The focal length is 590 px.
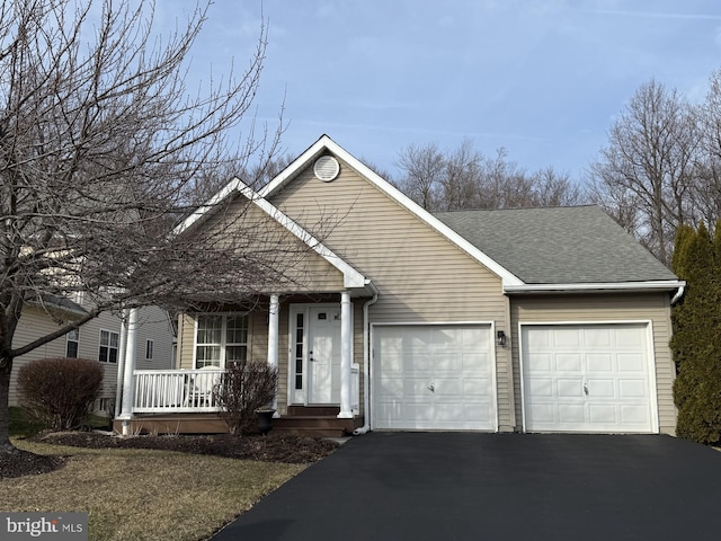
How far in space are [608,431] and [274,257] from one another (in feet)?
23.3

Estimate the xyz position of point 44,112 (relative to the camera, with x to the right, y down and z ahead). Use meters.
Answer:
(-2.79, -1.40, 5.23)

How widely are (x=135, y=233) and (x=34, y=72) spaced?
1679 millimetres

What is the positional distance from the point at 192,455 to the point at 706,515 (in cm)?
624

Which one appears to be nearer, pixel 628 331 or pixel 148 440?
pixel 148 440

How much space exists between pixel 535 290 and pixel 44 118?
8704 mm

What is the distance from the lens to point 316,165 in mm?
12945

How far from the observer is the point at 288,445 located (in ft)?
29.6

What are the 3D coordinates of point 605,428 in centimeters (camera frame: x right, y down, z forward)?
(462, 298, 1116)

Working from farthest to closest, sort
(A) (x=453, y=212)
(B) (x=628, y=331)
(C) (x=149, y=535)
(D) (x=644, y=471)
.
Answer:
(A) (x=453, y=212) → (B) (x=628, y=331) → (D) (x=644, y=471) → (C) (x=149, y=535)

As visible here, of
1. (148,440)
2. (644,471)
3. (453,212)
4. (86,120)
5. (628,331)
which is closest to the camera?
(86,120)

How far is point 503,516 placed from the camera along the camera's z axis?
5113 mm

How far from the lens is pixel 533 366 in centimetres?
1148

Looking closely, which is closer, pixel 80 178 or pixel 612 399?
pixel 80 178

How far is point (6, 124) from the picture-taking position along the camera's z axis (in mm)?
5180

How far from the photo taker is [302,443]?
30.2ft

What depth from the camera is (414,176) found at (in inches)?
1226

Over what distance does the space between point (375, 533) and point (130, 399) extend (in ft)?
23.6

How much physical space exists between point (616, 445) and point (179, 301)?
23.0ft

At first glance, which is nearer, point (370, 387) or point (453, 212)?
point (370, 387)

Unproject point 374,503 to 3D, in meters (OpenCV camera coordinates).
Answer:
(0.13, 2.19, 5.57)

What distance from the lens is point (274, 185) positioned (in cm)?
1270

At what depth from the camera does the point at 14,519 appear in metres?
3.91
